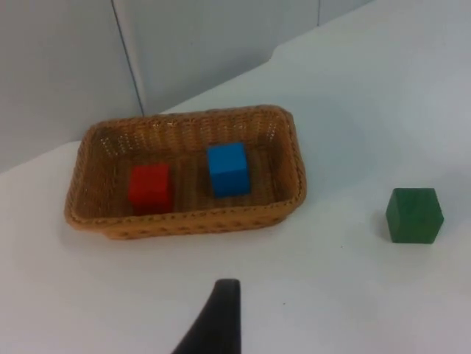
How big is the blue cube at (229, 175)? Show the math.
Physical span ≈ 6.9 cm
Edge pixels: (224, 144), (232, 195)
Span in pixels = √((232 - 224)² + (195 - 144)²) = 52 px
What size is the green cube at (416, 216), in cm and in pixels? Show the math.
Physical span ≈ 6.8 cm
Edge pixels: (386, 216), (442, 216)
Span in pixels = 442 - 386 = 56 px
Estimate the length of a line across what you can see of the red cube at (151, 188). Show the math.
Physical span ≈ 5.3 cm
Edge pixels: (129, 191), (171, 187)
Span in pixels = √((171 - 129)² + (191 - 187)²) = 42 px
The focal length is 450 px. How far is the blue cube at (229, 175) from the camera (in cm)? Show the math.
Depth = focal length · physical span / span in pixels = 450 · 6.9 / 52 = 59.7 cm
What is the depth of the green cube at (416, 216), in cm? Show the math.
Depth = focal length · physical span / span in pixels = 450 · 6.8 / 56 = 54.6 cm
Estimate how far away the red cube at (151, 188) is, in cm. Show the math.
Depth = focal length · physical span / span in pixels = 450 · 5.3 / 42 = 56.8 cm
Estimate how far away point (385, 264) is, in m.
0.544
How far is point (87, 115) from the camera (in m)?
0.715
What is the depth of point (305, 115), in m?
0.736
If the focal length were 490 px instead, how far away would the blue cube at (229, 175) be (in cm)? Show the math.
Depth = focal length · physical span / span in pixels = 490 · 6.9 / 52 = 65.0 cm
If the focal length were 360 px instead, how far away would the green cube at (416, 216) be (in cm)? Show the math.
Depth = focal length · physical span / span in pixels = 360 · 6.8 / 56 = 43.7 cm
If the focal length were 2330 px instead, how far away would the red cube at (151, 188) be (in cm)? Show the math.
Depth = focal length · physical span / span in pixels = 2330 · 5.3 / 42 = 294.0 cm
